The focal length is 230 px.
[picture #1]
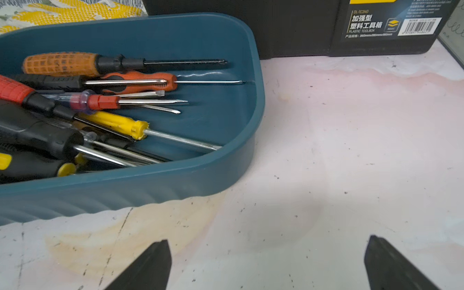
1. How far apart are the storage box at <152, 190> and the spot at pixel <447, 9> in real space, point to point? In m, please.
around 0.324 metres
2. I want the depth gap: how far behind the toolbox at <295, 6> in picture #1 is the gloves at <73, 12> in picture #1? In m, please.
around 0.130 metres
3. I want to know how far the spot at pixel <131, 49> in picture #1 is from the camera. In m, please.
around 0.248 metres
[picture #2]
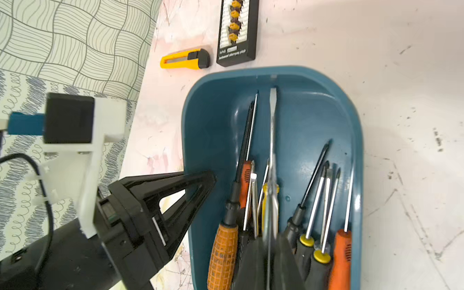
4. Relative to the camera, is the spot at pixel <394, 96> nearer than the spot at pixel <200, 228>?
yes
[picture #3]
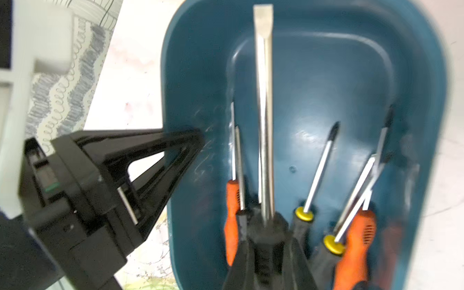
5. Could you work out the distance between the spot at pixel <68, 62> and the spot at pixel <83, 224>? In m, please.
around 0.071 metres
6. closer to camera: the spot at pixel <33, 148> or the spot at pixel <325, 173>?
the spot at pixel <33, 148>
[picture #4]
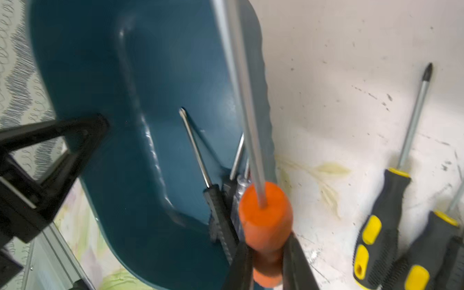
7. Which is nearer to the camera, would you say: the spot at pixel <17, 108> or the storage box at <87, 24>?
the storage box at <87, 24>
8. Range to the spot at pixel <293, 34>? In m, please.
around 0.204 metres
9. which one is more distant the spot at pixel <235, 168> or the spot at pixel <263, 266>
the spot at pixel <235, 168>
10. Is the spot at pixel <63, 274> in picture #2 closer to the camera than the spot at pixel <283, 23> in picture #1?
yes
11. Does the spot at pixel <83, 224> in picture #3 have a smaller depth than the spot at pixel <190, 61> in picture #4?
yes
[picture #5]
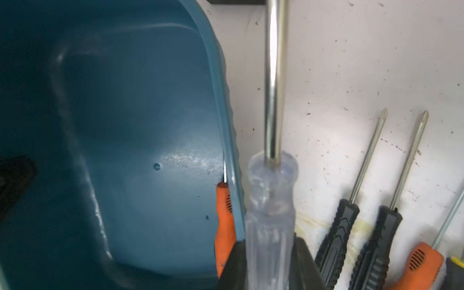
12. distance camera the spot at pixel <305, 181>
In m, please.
around 0.195 metres
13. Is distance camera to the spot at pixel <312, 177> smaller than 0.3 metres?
yes
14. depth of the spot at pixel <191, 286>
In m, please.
around 0.229 metres
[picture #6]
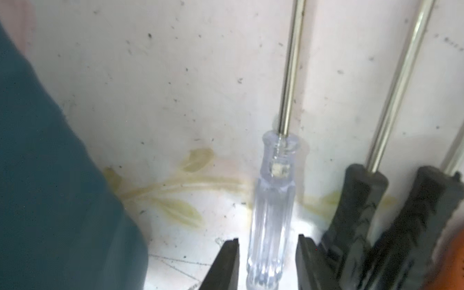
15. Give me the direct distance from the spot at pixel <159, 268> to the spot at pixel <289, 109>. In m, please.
around 0.115 metres
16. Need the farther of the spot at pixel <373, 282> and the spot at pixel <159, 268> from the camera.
the spot at pixel <159, 268>
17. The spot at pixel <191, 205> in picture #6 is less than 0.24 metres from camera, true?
yes
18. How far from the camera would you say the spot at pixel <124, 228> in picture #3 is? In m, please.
around 0.140 metres
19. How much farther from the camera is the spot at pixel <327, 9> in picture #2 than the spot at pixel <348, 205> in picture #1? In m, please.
0.088 metres
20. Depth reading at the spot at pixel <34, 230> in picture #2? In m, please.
around 0.560 metres
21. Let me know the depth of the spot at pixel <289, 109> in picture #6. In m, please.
around 0.093 metres
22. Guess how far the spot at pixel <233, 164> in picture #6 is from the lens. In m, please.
around 0.110 metres
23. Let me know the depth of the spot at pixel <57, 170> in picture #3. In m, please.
around 0.129 metres
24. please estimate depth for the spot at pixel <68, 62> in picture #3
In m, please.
around 0.121 metres
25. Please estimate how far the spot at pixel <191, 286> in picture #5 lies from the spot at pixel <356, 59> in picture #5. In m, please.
around 0.234 metres
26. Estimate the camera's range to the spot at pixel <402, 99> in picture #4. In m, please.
around 0.156 metres
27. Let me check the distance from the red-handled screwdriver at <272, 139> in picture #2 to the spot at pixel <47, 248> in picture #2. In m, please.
around 0.183 metres
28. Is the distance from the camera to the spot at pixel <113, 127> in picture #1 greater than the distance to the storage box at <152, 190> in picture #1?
yes
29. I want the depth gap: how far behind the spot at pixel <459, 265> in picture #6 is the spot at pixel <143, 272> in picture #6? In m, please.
around 0.063 metres
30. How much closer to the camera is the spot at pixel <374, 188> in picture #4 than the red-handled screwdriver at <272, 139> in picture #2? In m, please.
0.063 metres
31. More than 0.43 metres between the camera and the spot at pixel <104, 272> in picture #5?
no
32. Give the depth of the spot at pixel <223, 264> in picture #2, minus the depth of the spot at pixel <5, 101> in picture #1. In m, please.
0.051 metres
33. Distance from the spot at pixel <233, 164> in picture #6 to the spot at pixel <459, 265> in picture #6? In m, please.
around 0.094 metres
